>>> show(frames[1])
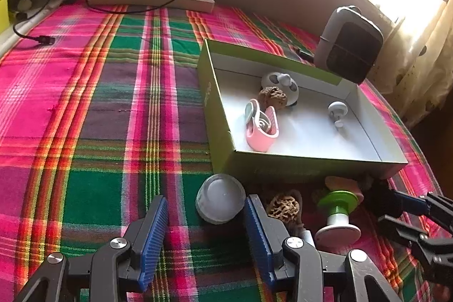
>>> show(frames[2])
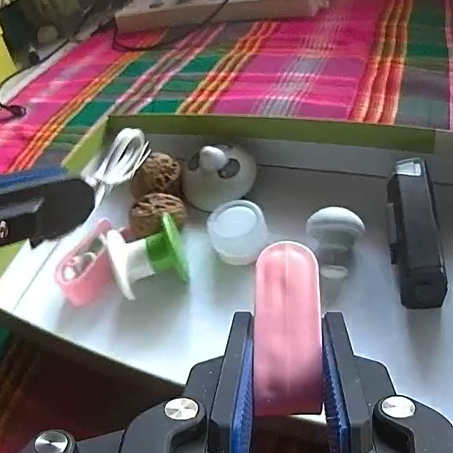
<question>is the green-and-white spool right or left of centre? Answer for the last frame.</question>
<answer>Left.</answer>
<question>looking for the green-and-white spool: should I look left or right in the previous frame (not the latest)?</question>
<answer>Right.</answer>
